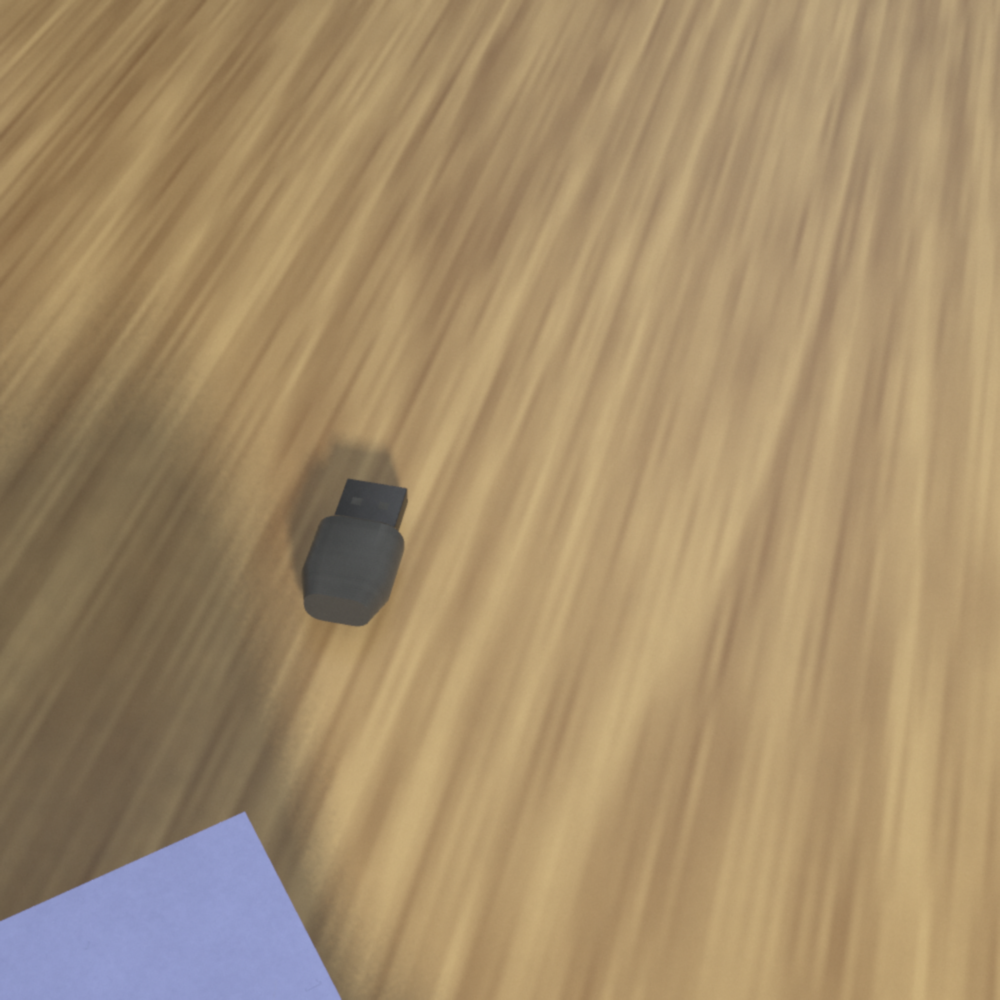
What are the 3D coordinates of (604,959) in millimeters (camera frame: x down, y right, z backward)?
(71, 16, -235)

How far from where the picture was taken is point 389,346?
330 mm

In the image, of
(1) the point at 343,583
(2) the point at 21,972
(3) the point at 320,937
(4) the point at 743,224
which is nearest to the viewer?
(2) the point at 21,972

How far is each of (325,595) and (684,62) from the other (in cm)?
21.2

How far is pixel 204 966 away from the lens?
0.168 meters

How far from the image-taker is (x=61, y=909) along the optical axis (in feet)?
0.563

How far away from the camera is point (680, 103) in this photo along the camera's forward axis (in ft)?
1.306

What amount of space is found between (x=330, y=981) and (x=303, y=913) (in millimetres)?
74

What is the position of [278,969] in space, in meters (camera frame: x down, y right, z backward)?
(0.052, -0.025, -0.168)

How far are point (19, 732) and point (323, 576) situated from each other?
0.058 m

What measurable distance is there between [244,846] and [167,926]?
0.013m

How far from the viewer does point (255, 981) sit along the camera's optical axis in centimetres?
16.7

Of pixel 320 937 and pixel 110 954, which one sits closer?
pixel 110 954

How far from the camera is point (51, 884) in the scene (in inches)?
9.49

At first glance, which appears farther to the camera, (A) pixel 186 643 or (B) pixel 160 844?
(A) pixel 186 643

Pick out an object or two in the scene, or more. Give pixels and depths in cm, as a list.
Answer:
- plug (355,554): 27.6 cm

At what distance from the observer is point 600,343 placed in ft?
1.092

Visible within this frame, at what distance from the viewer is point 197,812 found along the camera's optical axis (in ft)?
0.822
